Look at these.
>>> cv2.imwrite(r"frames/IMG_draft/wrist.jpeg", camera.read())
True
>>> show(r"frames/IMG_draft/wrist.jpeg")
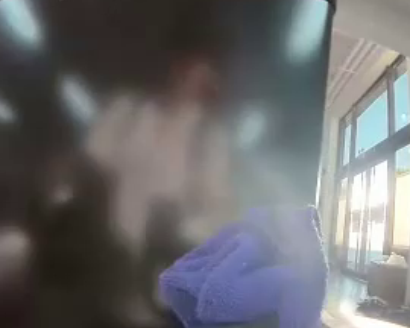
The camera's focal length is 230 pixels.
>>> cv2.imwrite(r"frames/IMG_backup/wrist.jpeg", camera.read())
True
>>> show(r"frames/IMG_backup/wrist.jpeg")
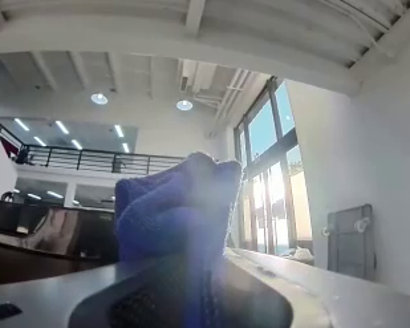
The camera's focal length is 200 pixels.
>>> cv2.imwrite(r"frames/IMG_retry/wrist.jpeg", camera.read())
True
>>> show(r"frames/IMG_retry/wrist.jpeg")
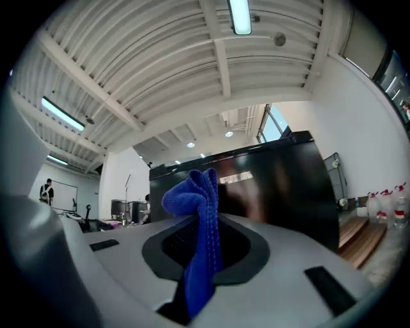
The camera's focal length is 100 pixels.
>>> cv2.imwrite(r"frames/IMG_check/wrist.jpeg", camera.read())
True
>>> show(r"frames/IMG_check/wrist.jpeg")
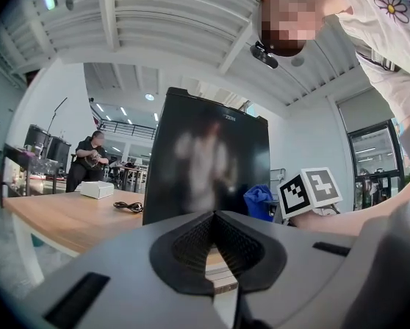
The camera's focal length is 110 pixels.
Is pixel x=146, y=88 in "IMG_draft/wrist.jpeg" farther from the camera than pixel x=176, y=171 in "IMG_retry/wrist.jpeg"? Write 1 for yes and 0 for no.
0

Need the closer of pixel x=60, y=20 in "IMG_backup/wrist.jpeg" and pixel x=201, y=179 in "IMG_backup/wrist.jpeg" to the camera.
pixel x=201, y=179 in "IMG_backup/wrist.jpeg"

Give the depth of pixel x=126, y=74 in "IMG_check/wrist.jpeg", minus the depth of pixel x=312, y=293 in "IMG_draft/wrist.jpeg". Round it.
380 cm

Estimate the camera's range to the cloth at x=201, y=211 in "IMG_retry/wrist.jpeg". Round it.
10 cm

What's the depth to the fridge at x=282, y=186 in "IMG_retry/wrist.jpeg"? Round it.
13 cm

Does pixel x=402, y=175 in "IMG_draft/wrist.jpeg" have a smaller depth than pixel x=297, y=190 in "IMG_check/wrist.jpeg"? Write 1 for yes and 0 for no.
0

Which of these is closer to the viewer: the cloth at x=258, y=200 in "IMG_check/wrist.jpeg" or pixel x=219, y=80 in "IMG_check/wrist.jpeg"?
the cloth at x=258, y=200 in "IMG_check/wrist.jpeg"

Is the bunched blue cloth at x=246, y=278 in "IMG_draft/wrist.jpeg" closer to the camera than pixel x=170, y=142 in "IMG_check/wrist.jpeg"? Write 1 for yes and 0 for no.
1

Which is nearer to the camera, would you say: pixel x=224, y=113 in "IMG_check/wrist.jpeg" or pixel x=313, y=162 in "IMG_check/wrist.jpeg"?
pixel x=224, y=113 in "IMG_check/wrist.jpeg"

